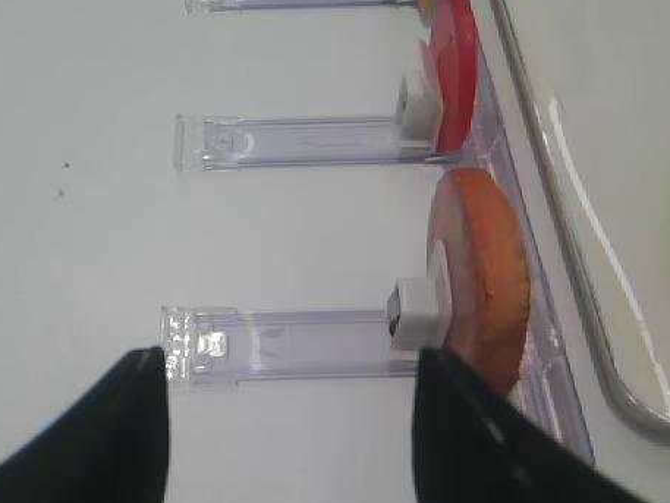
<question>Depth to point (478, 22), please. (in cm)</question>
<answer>The camera is 47.5 centimetres from point (478, 22).</answer>
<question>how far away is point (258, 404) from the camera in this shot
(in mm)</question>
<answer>About 338 millimetres.</answer>
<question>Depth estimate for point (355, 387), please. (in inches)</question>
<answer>Estimated at 13.5 inches.</answer>
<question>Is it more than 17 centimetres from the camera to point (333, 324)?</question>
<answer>Yep.</answer>
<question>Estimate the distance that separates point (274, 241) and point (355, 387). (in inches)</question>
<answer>Around 3.6 inches, point to point.</answer>
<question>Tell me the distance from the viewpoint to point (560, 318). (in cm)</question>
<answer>35.6 centimetres or so.</answer>
